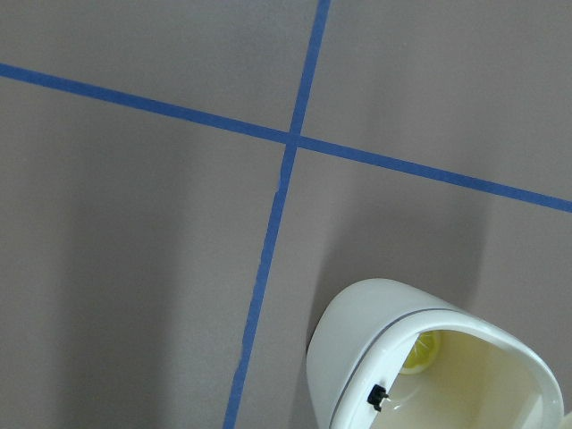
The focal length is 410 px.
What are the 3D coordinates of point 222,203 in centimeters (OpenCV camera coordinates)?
(-5.4, -0.8, 35.0)

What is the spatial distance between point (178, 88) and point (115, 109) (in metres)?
0.053

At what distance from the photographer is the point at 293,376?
36.7 centimetres

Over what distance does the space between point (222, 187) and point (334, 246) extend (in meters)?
0.110

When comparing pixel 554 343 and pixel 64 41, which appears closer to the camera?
pixel 64 41

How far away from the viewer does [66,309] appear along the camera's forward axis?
34.1 centimetres

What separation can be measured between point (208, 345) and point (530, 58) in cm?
38.5

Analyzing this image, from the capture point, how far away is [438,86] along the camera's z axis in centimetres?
36.5

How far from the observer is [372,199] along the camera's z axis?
1.196 feet

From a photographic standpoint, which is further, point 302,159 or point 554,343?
point 554,343

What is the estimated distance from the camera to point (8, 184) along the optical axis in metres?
0.331

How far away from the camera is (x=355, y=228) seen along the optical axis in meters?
0.364

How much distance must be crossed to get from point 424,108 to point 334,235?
0.451 feet

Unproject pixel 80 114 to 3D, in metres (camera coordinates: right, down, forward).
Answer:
(-0.167, -0.079, 0.334)

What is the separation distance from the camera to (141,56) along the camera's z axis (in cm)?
33.6

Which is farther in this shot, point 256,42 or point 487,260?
point 487,260

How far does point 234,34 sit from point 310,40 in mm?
64

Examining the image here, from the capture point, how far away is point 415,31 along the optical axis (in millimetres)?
360

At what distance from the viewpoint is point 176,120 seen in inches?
13.47

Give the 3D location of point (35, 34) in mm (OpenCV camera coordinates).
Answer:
(-200, -142, 326)

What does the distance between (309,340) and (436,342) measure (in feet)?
0.373
